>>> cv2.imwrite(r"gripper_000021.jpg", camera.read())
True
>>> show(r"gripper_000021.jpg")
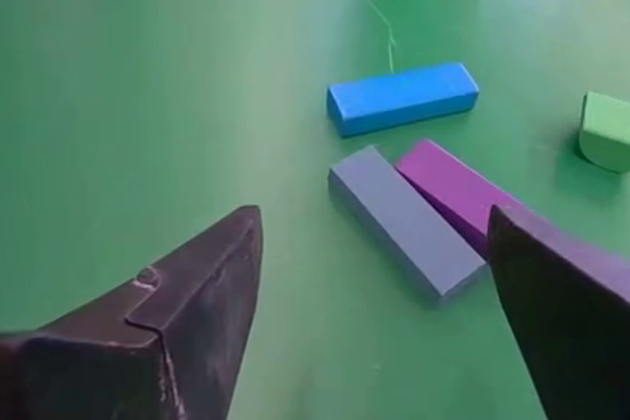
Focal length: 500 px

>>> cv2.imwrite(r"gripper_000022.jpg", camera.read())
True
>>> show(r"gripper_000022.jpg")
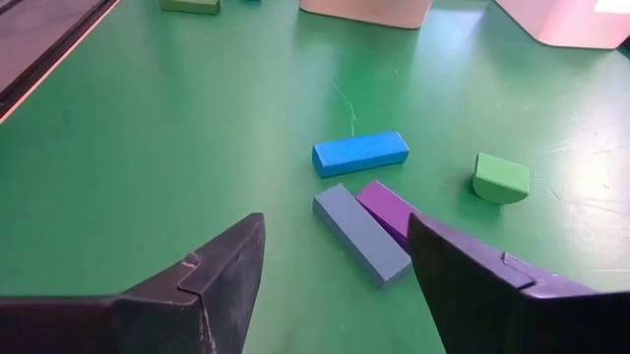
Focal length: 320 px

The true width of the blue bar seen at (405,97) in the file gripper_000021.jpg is 3 cm.
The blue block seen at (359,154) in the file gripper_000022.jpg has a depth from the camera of 25 cm.
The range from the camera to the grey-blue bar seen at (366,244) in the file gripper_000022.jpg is 20 cm.
